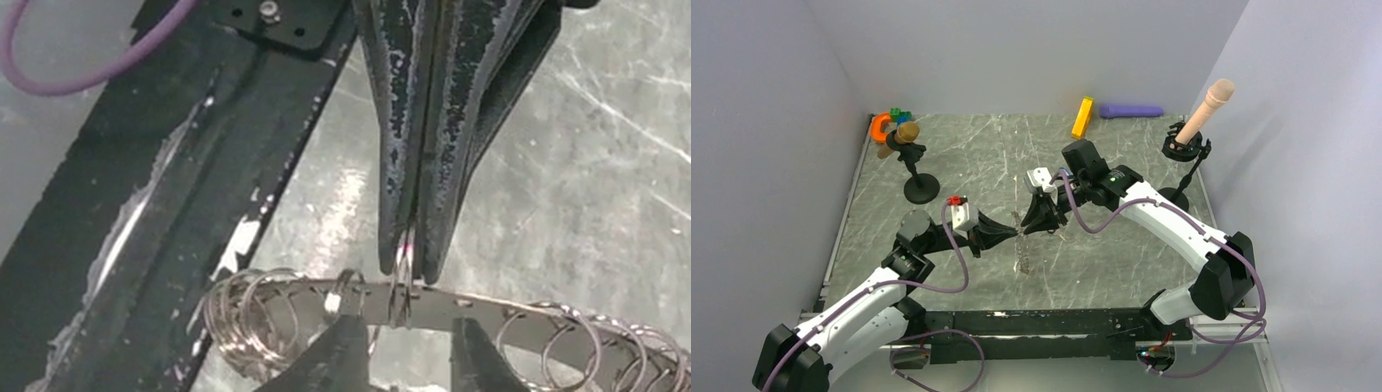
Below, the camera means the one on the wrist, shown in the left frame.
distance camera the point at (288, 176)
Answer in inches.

16.8 in

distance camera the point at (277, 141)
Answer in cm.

43.4 cm

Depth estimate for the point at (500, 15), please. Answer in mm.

135 mm

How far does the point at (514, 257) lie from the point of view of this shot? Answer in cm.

39.0 cm

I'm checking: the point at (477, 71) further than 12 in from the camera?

Nope

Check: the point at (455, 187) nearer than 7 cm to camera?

Nope

